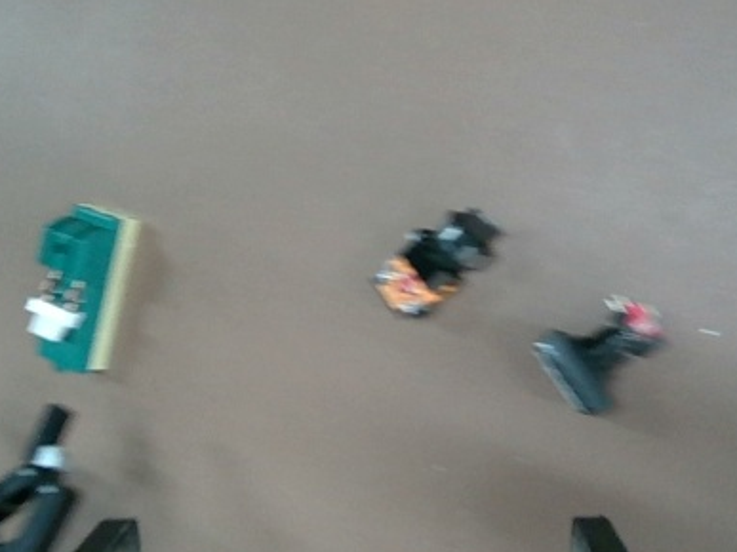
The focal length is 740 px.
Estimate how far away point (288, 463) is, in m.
0.511
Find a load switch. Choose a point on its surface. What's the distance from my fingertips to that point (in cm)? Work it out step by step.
Where the fingertips would meet: pixel (356, 541), depth ≈ 16.4 cm
Load switch: pixel (80, 290), depth ≈ 53.0 cm
Ahead = object depth - fingertip depth = 53.0 - 16.4 = 36.6 cm
Right of the fingertips ≈ -22.3 cm
Down from the fingertips ≈ -4.8 cm
Total distance = √(ahead² + right² + down²) = √(36.6² + (-22.3)² + (-4.8)²) = 43.1 cm
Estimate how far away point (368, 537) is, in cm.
48.8
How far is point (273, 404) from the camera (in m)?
0.515
